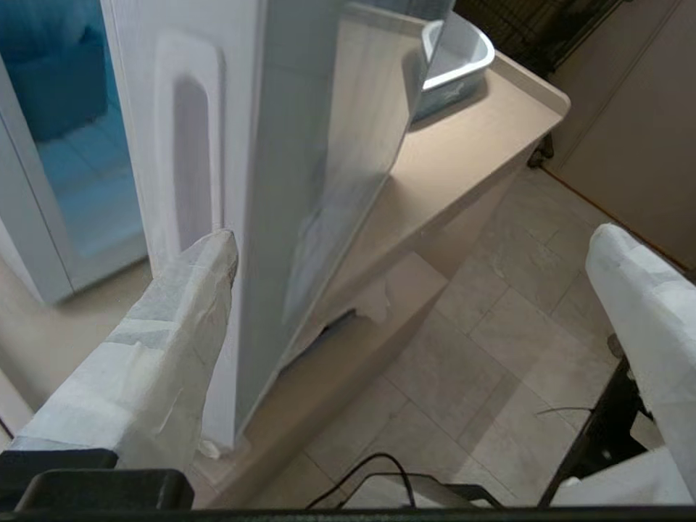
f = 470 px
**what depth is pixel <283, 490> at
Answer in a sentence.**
It's about 118.4 centimeters away.

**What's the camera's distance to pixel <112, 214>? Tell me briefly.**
Roughly 42.2 centimeters from the viewpoint.

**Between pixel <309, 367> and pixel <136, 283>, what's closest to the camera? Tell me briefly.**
pixel <136, 283>

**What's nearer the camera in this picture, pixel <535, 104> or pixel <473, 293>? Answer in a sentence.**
It's pixel <535, 104>.

